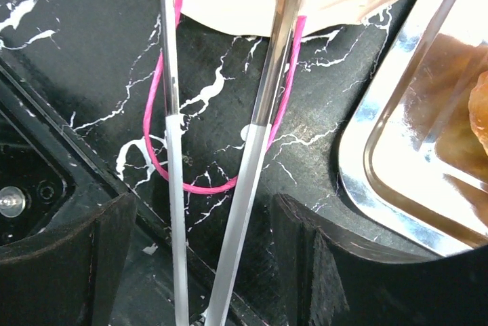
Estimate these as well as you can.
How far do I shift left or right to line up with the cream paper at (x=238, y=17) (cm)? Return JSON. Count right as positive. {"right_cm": 2.2}
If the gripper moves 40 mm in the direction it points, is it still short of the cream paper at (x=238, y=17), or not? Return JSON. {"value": true}
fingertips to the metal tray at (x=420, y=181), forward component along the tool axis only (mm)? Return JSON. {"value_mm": 10}
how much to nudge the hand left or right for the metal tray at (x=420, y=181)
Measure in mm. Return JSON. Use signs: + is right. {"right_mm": 118}
